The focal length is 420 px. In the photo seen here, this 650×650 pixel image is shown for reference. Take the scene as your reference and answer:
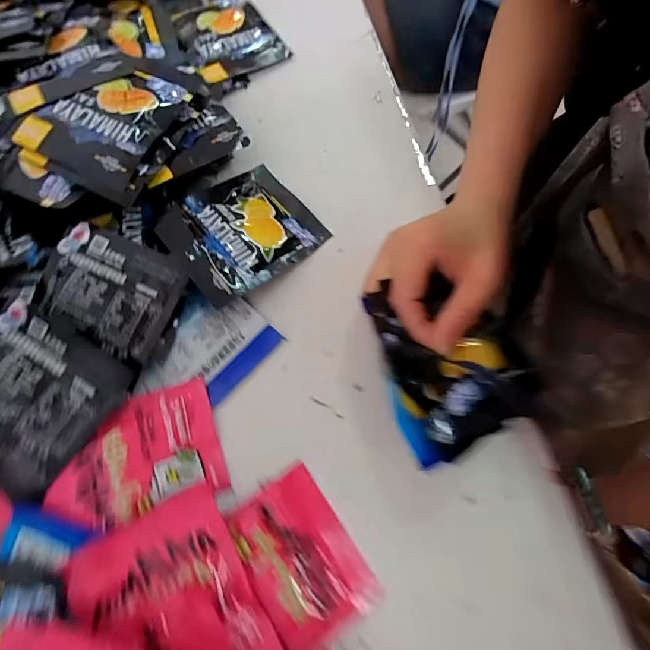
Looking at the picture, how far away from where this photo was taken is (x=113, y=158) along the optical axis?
278 millimetres

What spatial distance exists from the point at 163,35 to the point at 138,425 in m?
0.317

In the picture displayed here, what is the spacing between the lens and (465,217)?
0.258m

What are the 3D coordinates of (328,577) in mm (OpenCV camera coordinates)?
(2, 148, 264)

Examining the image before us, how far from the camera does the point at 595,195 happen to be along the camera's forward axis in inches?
16.28

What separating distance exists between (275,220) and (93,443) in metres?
0.192

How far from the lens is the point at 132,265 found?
289 millimetres

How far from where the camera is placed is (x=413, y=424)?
0.243 meters

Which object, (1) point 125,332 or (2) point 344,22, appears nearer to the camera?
(1) point 125,332

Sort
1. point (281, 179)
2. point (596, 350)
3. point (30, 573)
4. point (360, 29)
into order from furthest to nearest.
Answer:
point (596, 350) > point (360, 29) > point (281, 179) > point (30, 573)

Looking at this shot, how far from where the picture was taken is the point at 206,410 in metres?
0.289

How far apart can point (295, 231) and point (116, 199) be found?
0.409ft

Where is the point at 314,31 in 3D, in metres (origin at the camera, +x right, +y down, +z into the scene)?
(-0.010, -0.277, 0.379)

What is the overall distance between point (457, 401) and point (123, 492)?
0.206m

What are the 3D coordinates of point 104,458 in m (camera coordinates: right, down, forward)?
(-0.137, 0.081, 0.272)

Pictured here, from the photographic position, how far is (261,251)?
0.996ft

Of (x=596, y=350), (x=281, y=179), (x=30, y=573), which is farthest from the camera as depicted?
(x=596, y=350)

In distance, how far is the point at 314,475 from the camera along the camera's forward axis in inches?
11.20

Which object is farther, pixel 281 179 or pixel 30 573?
pixel 281 179

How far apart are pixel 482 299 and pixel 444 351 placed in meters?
0.038

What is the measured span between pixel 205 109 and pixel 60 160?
108 millimetres

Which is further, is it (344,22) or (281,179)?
(344,22)

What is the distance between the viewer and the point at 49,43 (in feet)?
0.993
